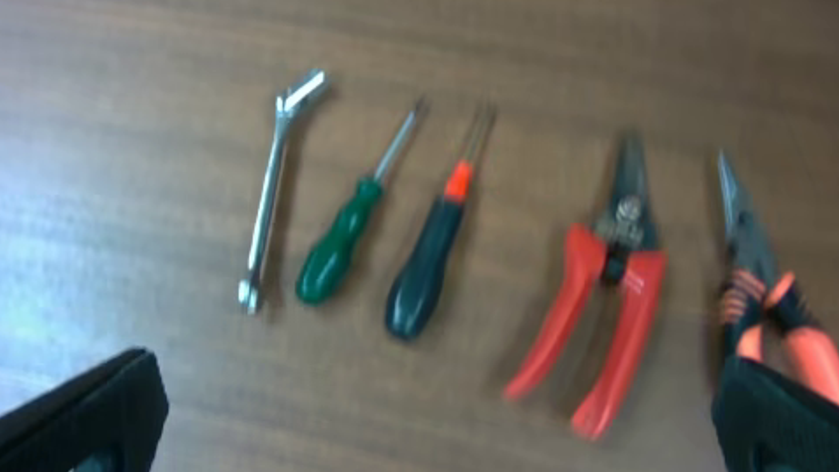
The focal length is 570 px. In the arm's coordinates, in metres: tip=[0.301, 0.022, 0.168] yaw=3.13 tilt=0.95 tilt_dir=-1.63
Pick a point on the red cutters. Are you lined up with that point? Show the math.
Red cutters: at (611, 274)
Where the gripper would land if lowered vertically: (412, 450)
Error right in the image ≈ 0.097 m
Error up in the image ≈ 0.080 m
Image right, in the arm's axes = (cos(yaw), sin(yaw)) = (cos(3.13), sin(3.13)) = (-1.000, 0.012)
Image up, in the arm's axes = (-sin(yaw), cos(yaw)) = (-0.012, -1.000)
Move = error right * image right + error up * image up = 0.097 * (-1.000, 0.012) + 0.080 * (-0.012, -1.000) = (-0.098, -0.079) m
New position = tip + move = (0.301, 0.022) + (-0.098, -0.079) = (0.203, -0.057) m
Length of the move = sqrt((-0.098)^2 + (-0.079)^2) = 0.126 m
Lined up (within 0.02 m)? 0.126 >= 0.02, so no
